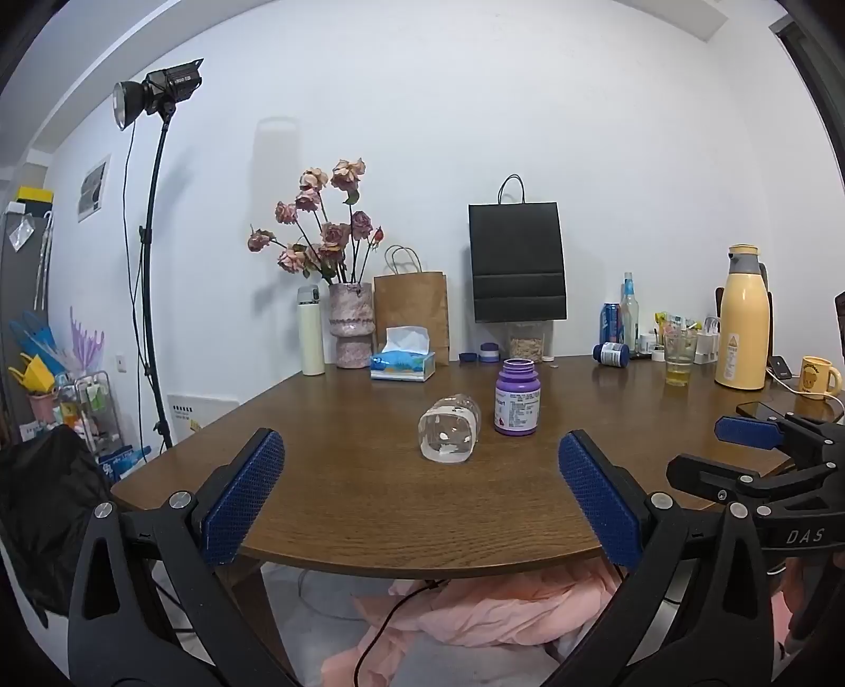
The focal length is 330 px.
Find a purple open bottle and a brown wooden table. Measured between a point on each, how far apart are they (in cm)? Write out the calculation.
Purple open bottle: at (516, 397), depth: about 40.7 cm
Brown wooden table: at (370, 497), depth: about 28.9 cm
Gap across the image: about 19.1 cm
Depth gap = 40.7 - 28.9 = 11.8 cm
Distance = sqrt(gap across the image^2 + depth gap^2) = sqrt(19.1^2 + 11.8^2) = 22.5 cm
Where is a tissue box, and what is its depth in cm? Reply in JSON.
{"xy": [403, 360], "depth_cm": 73.7}
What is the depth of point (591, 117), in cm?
84.3
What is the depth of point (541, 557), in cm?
18.9
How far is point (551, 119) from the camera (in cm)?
85.9
